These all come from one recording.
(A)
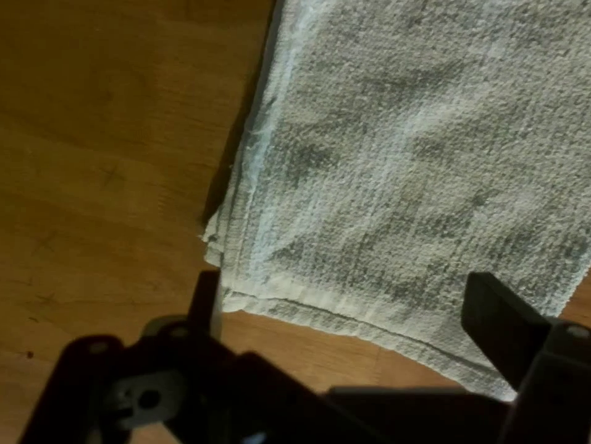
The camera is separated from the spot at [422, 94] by 22.8 cm.
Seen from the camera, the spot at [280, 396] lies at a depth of 8.4 cm.
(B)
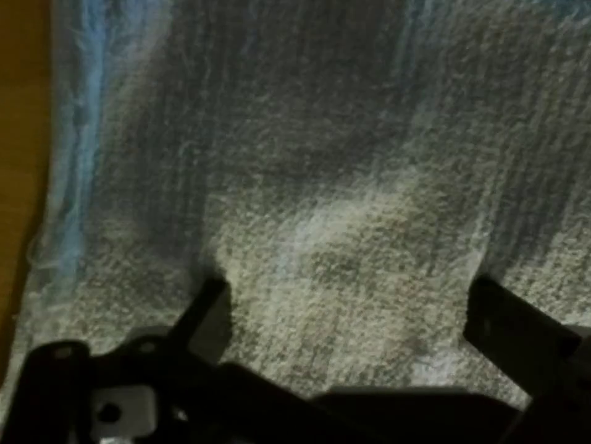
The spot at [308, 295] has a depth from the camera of 14.6 cm.
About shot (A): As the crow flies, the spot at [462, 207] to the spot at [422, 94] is 6.3 cm.
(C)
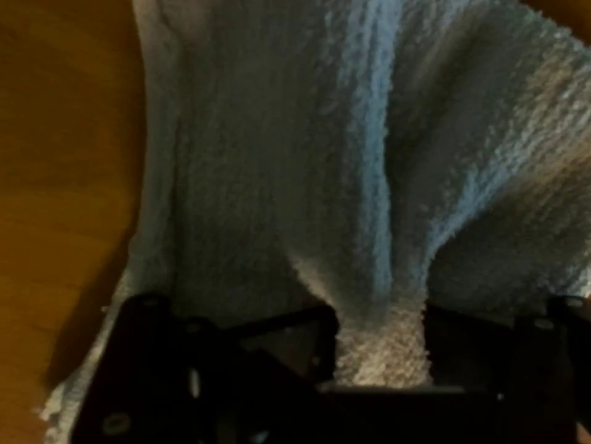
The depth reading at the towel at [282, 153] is 13.0 cm.
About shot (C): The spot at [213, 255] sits 13.9 cm from the camera.
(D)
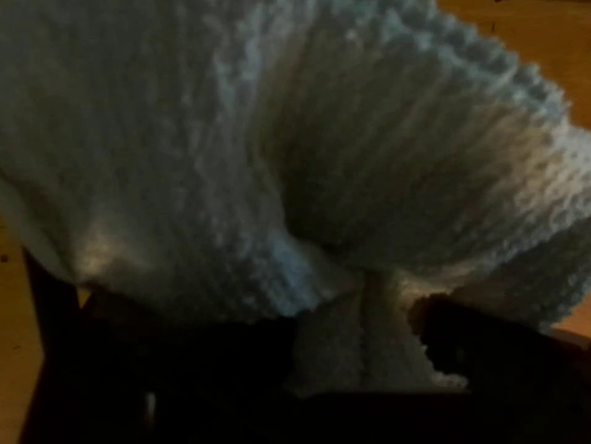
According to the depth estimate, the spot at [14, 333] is 25.1 cm from the camera.
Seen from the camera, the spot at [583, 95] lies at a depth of 26.4 cm.
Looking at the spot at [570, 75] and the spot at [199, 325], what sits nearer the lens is the spot at [199, 325].
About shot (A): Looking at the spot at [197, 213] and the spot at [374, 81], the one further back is the spot at [197, 213].
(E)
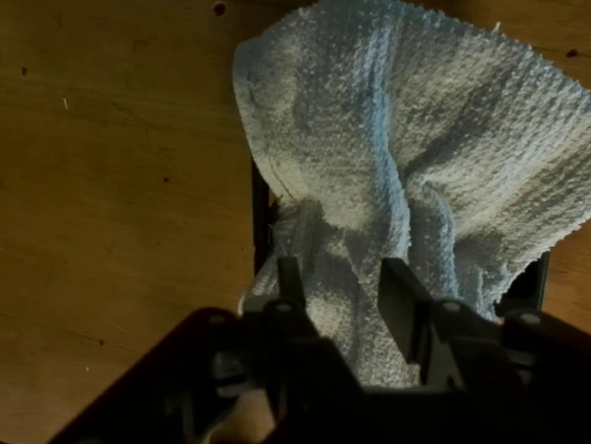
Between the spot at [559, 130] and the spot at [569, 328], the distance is 9.1 cm.
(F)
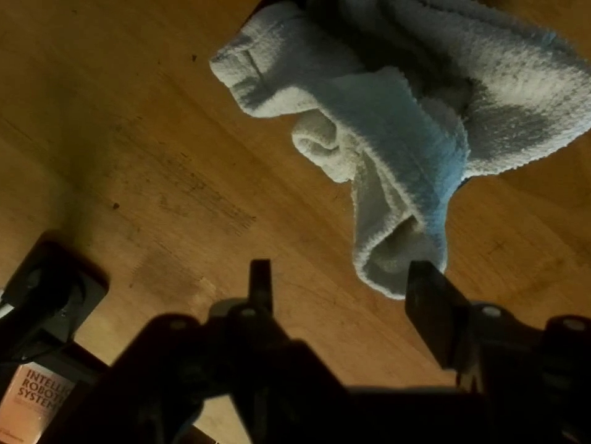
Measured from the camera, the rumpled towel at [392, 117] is 17.4 cm away.
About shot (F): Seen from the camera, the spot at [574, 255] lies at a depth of 39.6 cm.
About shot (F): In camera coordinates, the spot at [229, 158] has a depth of 37.1 cm.
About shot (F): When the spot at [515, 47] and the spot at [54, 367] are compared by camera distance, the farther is the spot at [54, 367].
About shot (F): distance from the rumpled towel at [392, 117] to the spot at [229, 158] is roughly 21.7 cm
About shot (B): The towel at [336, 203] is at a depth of 13.9 cm.
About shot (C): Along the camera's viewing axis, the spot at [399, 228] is 13.7 cm out.
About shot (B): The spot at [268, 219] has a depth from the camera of 13.7 cm.
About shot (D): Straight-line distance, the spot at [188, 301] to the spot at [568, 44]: 25.2 cm.
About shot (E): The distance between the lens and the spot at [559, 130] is 18.1 cm.
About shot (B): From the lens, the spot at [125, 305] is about 14.2 cm away.
